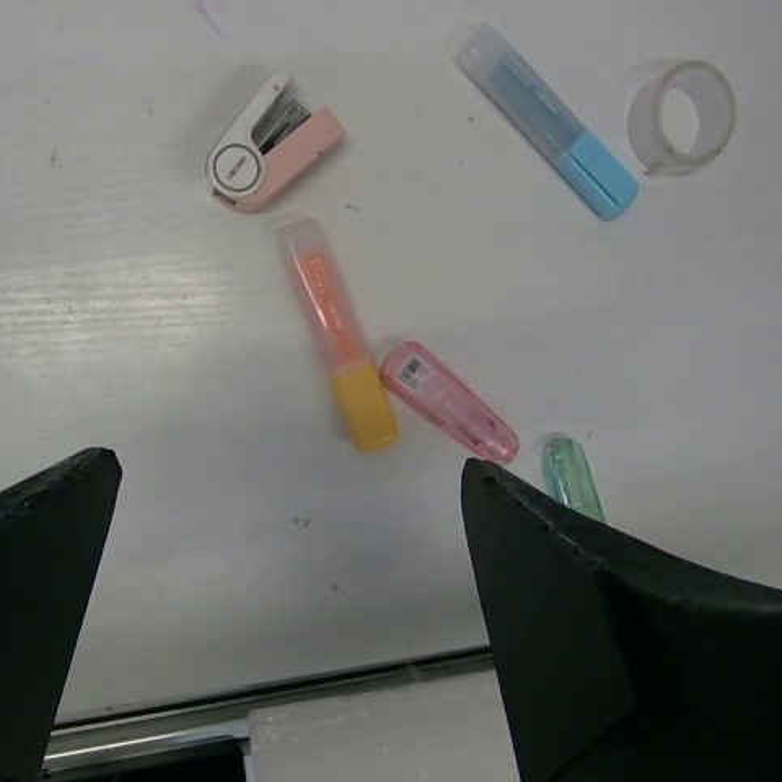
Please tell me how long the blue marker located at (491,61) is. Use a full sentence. The maximum extent of the blue marker located at (491,61) is roughly 11.5 cm.
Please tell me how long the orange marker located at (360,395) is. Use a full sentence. The maximum extent of the orange marker located at (360,395) is roughly 11.8 cm.
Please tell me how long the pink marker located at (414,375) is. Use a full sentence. The maximum extent of the pink marker located at (414,375) is roughly 8.6 cm.
